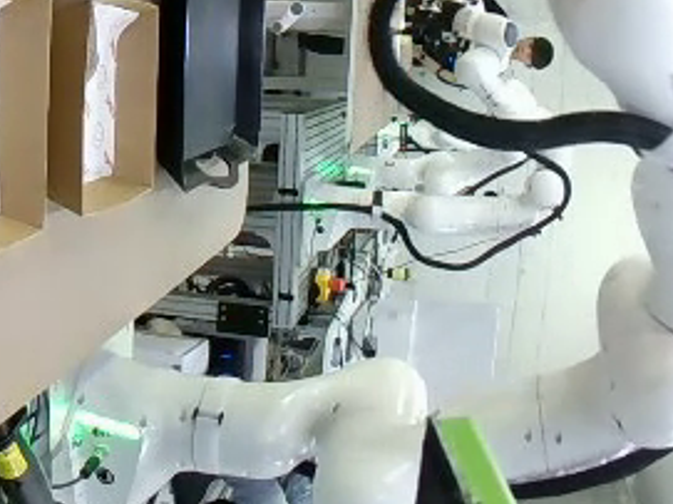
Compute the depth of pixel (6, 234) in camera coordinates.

48.9 centimetres

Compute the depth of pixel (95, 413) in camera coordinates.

98.6 centimetres

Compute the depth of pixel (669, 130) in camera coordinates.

59.5 centimetres

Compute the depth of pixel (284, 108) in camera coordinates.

252.4 centimetres

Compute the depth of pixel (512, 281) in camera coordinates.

448.4 centimetres

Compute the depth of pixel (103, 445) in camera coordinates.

98.5 centimetres

